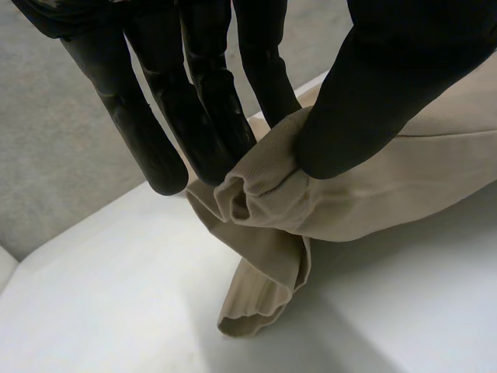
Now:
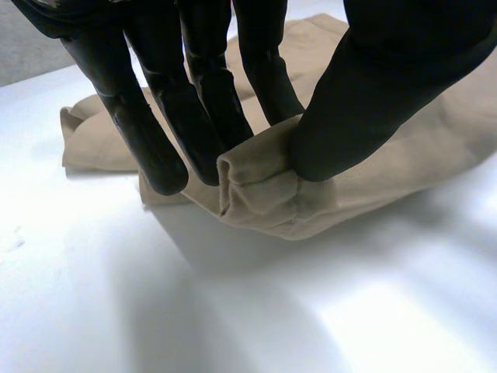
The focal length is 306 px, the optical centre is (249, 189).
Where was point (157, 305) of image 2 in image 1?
out of view
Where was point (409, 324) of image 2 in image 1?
out of view
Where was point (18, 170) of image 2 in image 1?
[172, 275]
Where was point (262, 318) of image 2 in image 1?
out of view
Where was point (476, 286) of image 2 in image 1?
out of view
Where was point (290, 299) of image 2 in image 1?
out of view
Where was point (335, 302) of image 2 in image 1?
out of view
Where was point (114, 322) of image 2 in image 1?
out of view
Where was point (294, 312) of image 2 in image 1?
out of view
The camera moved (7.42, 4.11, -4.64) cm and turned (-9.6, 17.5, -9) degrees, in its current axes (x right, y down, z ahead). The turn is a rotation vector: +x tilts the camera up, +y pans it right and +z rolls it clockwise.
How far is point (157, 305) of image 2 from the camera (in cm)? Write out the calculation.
Match in image 1: out of view, so can't triangulate
Estimated depth: about 19.5 cm
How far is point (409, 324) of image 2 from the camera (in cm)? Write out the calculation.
Match in image 1: out of view, so can't triangulate
Estimated depth: about 16.8 cm
